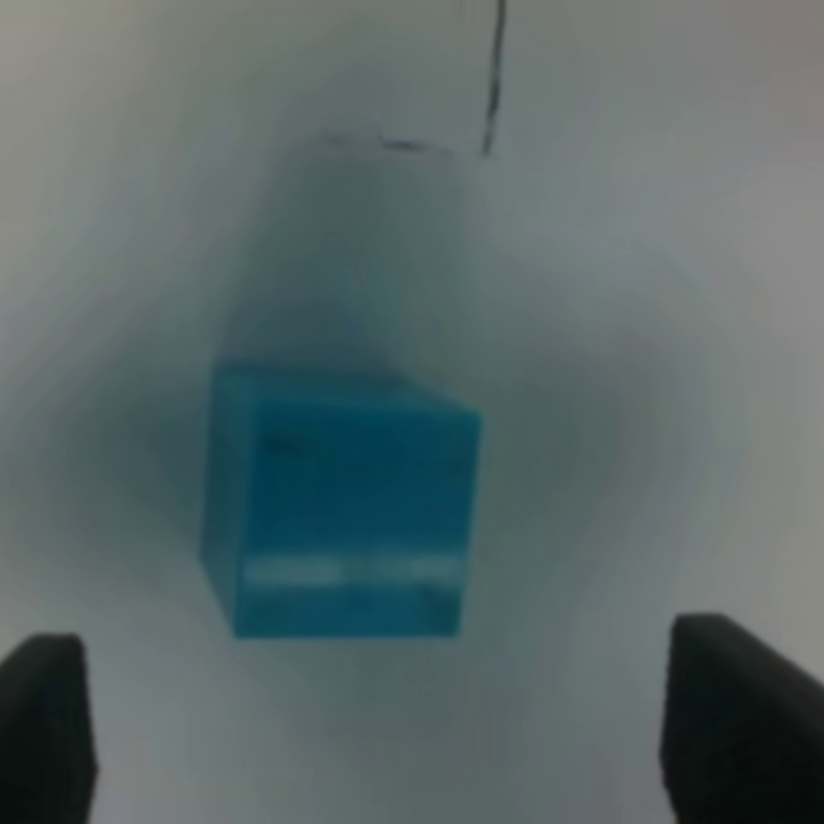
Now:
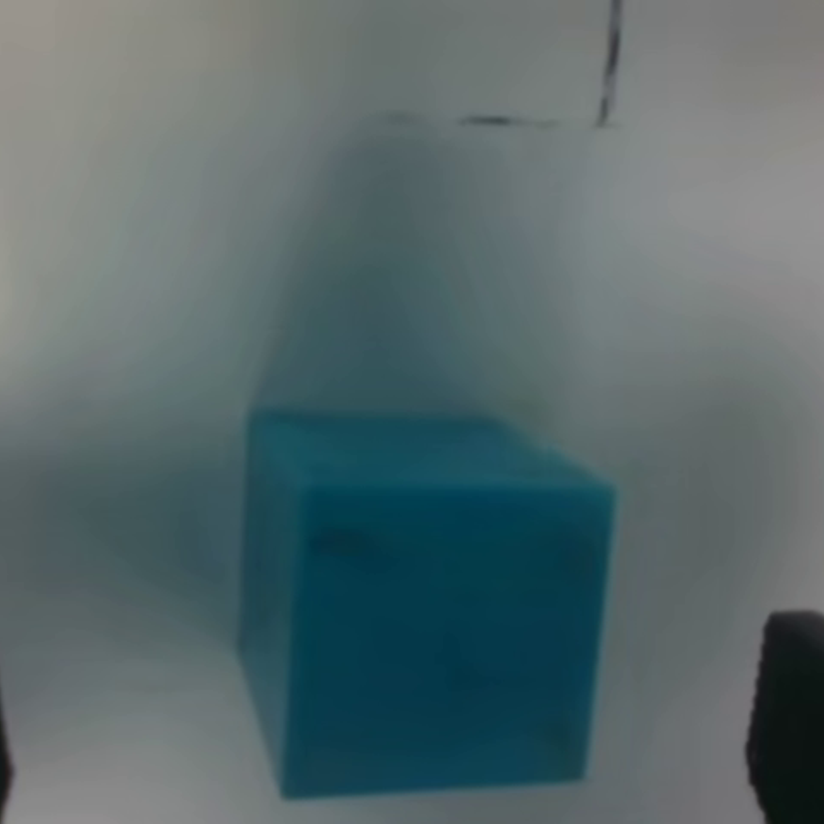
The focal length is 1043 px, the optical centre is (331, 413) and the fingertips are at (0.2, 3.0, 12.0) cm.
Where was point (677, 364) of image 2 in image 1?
[546, 340]
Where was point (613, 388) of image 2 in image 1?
[496, 356]
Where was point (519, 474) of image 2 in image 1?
[415, 403]
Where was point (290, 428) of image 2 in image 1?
[246, 373]
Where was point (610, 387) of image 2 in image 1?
[493, 354]
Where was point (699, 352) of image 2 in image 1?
[563, 332]
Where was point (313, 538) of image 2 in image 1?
[263, 440]
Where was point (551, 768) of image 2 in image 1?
[431, 624]
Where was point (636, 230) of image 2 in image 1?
[513, 235]
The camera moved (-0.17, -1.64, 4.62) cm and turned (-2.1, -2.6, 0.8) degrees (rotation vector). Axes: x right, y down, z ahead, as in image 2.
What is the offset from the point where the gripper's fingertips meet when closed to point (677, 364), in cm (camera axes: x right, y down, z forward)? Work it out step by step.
Same point in image 1: (546, 340)
Lens distortion: small
With the camera's turn undone = (546, 340) rotated by (2.1, 2.6, -0.8) degrees = (595, 297)
Parallax in x = 595 − 677 = -82 px
Pixels from centre = 595 − 331 = 264 px
Depth = (focal length × move right − pixels from centre × move ahead) / parallax = (1043 × (-0.17) − 264 × 4.62) / (-82) = (-177.31 − 1219.68) / (-82) = -1396.99 / (-82) = 17.0 cm
Right of the camera = (x − centre x) × depth / focal length = (677 − 331) × 17.0 / 1043 = 5.6 cm
Down from the camera = (y − centre y) × depth / focal length = (364 − 413) × 17.0 / 1043 = -0.8 cm
From the fingertips = (right, down, depth) − fingertips = (5.6, -0.8, 17.0) − (0.2, 3.0, 12.0) = (5.4, -3.8, 5.0) cm
Between the fingers? no
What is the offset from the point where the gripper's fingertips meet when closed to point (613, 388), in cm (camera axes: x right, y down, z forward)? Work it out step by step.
Same point in image 1: (496, 356)
Lens distortion: small
With the camera's turn undone = (496, 356) rotated by (2.1, 2.6, -0.8) degrees = (544, 314)
Parallax in y = 314 − 388 = -74 px
Pixels from centre = 314 − 413 = -99 px
Depth = (focal length × move down − pixels from centre × move ahead) / parallax = (1043 × (-1.64) − (-99) × 4.62) / (-74) = (-1710.52 − (-457.38)) / (-74) = -1253.14 / (-74) = 16.9 cm
Right of the camera = (x − centre x) × depth / focal length = (613 − 331) × 16.9 / 1043 = 4.6 cm
Down from the camera = (y − centre y) × depth / focal length = (388 − 413) × 16.9 / 1043 = -0.4 cm
From the fingertips = (right, down, depth) − fingertips = (4.6, -0.4, 16.9) − (0.2, 3.0, 12.0) = (4.4, -3.4, 4.9) cm
Between the fingers? no
